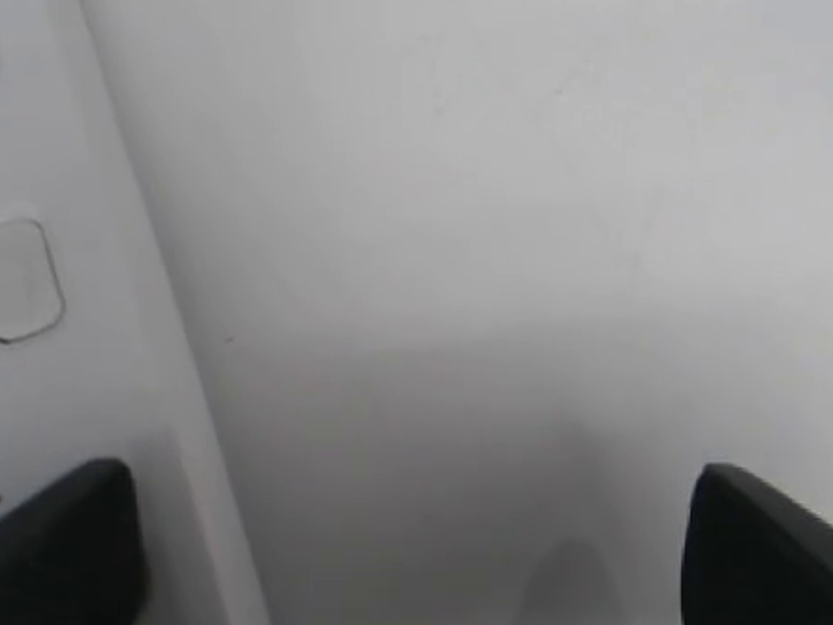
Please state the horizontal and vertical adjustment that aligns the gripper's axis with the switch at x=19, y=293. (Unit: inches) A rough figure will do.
left by 2, up by 1
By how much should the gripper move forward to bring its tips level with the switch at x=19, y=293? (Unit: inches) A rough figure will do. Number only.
1
